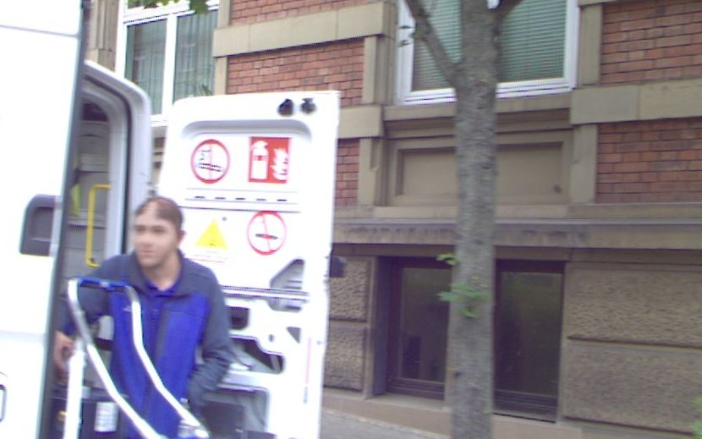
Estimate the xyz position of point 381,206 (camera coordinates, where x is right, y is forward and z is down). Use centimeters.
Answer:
(27, 788, -11)

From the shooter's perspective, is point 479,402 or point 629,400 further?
point 629,400

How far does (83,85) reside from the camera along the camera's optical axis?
249cm

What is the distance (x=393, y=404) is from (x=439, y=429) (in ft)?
1.58

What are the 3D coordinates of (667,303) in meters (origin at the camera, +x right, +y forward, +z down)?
(2.33, 6.52, 0.61)

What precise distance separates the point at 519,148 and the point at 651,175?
114 centimetres

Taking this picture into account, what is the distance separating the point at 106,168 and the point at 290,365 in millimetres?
1330

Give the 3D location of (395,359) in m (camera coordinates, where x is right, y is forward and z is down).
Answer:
(0.41, 7.89, 1.28)

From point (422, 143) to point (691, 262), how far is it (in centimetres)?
249

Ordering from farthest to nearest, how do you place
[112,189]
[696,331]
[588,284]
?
[588,284], [696,331], [112,189]

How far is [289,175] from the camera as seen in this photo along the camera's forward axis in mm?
3533

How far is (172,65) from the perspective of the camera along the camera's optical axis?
9.54m

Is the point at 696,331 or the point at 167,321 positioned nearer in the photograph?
the point at 167,321

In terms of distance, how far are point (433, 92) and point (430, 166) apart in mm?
675

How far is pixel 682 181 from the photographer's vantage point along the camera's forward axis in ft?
21.8

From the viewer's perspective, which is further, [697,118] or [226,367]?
[697,118]

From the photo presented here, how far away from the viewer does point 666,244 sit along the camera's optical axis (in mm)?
6460

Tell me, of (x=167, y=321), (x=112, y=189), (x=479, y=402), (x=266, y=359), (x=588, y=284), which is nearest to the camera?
(x=167, y=321)

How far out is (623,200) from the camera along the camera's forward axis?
6.83 m

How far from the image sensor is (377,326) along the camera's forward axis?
774cm

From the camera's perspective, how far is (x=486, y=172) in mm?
4152

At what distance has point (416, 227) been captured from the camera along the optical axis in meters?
7.36

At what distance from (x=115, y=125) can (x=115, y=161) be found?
156 mm
